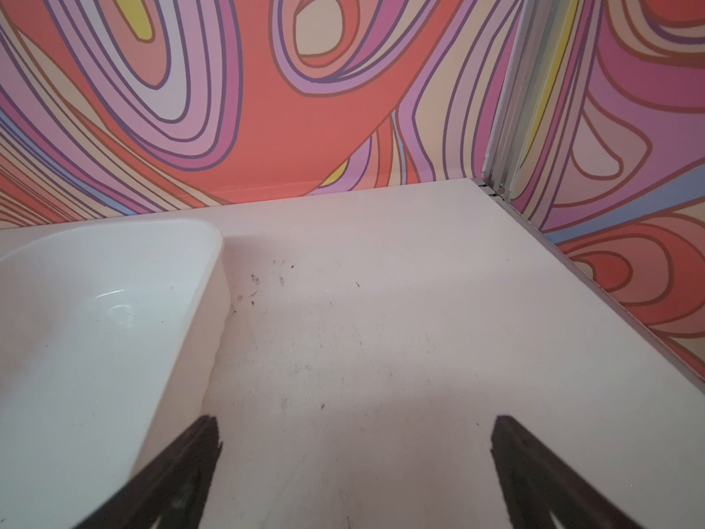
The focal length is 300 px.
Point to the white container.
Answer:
[215,297]

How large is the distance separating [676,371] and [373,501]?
225 millimetres

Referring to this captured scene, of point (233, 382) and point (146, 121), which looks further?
point (146, 121)

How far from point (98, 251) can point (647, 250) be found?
0.498 m

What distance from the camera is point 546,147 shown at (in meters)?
0.388

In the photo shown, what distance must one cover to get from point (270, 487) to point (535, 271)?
0.904 ft

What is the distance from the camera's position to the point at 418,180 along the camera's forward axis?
468 millimetres

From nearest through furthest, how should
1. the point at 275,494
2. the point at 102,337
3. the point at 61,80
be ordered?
the point at 275,494 < the point at 102,337 < the point at 61,80

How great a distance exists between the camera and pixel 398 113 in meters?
0.407

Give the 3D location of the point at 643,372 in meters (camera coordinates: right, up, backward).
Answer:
(0.203, -0.070, -0.207)

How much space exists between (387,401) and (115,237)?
0.253 metres

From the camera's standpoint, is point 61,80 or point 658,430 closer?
point 658,430

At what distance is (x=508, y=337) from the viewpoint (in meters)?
0.232

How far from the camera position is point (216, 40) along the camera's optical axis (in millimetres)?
335

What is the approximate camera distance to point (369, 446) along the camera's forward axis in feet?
0.582

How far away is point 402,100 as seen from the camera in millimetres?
398

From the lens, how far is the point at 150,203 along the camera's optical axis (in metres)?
0.424

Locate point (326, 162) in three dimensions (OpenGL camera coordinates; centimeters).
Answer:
(-3.8, 13.9, -43.0)
